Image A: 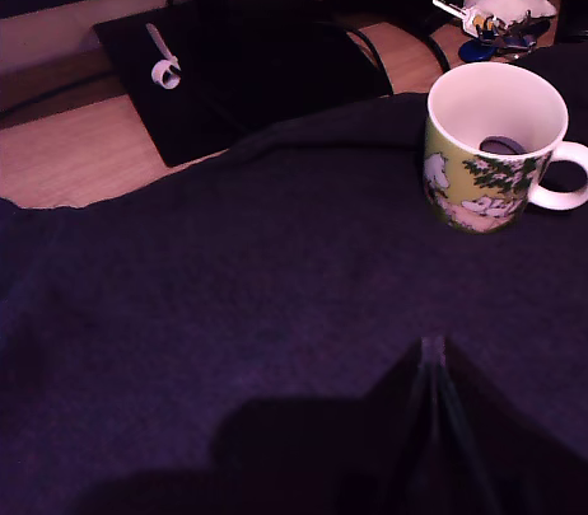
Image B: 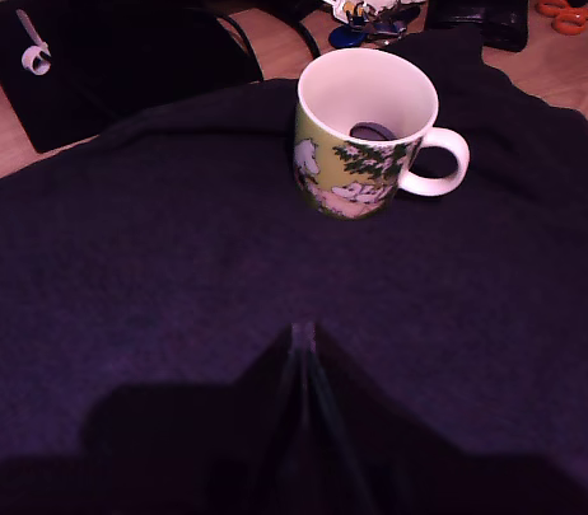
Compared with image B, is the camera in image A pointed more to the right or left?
left

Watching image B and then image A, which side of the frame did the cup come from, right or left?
left

